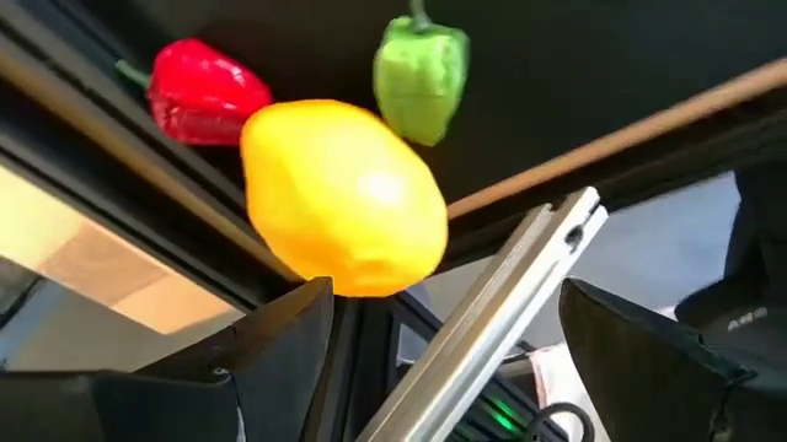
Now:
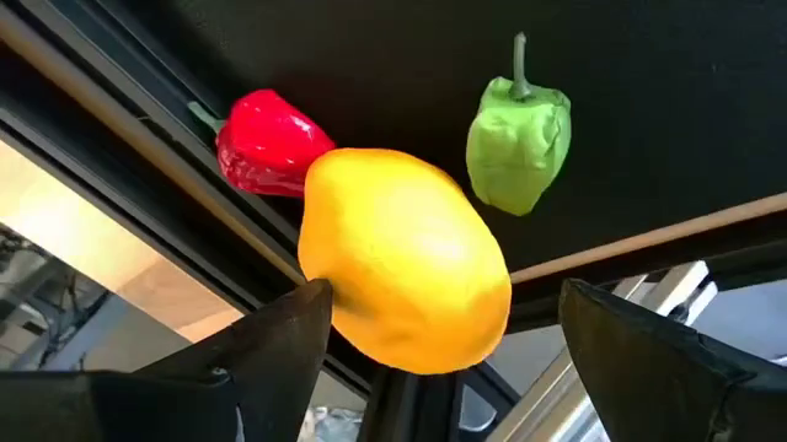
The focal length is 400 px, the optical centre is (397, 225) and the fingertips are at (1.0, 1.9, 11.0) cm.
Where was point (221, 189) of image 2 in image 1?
[154, 146]
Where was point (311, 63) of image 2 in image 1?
[233, 16]
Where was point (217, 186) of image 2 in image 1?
[149, 143]
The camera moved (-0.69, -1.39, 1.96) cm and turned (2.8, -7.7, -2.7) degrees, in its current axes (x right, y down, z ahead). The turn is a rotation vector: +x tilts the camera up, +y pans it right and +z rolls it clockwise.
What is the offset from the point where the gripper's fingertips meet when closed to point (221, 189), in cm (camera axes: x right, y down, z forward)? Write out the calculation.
Same point in image 1: (154, 146)
Lens distortion: small
Corrected for the turn = (154, 146) rotated by (-2.8, 7.7, 2.7) degrees = (227, 161)
Shift in y = 161 - 189 = -28 px
Pixels from centre = 161 - 225 = -64 px
Depth = (focal length · move down - pixels from centre · move ahead) / shift = (400 · (-1.39) - (-64) · 1.96) / (-28) = (-556 - (-125.44)) / (-28) = -430.56 / (-28) = 15.4 cm
Right of the camera = (x - centre x) · depth / focal length = (221 - 397) · 15.4 / 400 = -6.8 cm
Down from the camera = (y - centre y) · depth / focal length = (189 - 225) · 15.4 / 400 = -1.4 cm
Offset = (right, down, depth) - fingertips = (-6.8, -1.4, 15.4) - (1.0, 1.9, 11.0) = (-7.8, -3.3, 4.4) cm
If I closed now, would that point be between the fingertips? no
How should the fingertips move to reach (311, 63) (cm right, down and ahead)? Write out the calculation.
Same point in image 1: (233, 16)
Lens distortion: small, but the shift is too small to rely on once the turn is undone
Estimated depth ≈ 12.4 cm
Right of the camera = (x - centre x) · depth / focal length = (311 - 397) · 12.4 / 400 = -2.7 cm
Down from the camera = (y - centre y) · depth / focal length = (63 - 225) · 12.4 / 400 = -5.0 cm
Offset = (right, down, depth) - fingertips = (-2.7, -5.0, 12.4) - (1.0, 1.9, 11.0) = (-3.7, -6.9, 1.4) cm
If I closed now, would that point be between the fingertips? no
